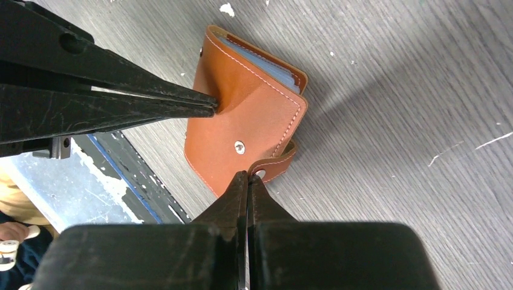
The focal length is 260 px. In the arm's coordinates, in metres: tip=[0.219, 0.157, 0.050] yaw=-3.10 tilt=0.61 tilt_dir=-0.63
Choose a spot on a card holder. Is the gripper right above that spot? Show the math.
Card holder: at (238, 141)
Spot straight below the gripper: (279, 146)
Gap right in the image ~ -0.019 m
Gap up in the image ~ 0.012 m
Image right, in the arm's axes = (cos(yaw), sin(yaw)) = (cos(-3.10), sin(-3.10)) = (-0.999, -0.042)
Image up, in the arm's axes = (-sin(yaw), cos(yaw)) = (0.042, -0.999)
Move = gap right * image right + gap up * image up = -0.019 * (-0.999, -0.042) + 0.012 * (0.042, -0.999) = (0.019, -0.011) m
New position = tip + move = (0.219, 0.157) + (0.019, -0.011) = (0.238, 0.146) m
Length of the move = sqrt(0.019**2 + (-0.011)**2) = 0.022 m
Lined up (within 0.02 m)? 0.022 >= 0.02, so no
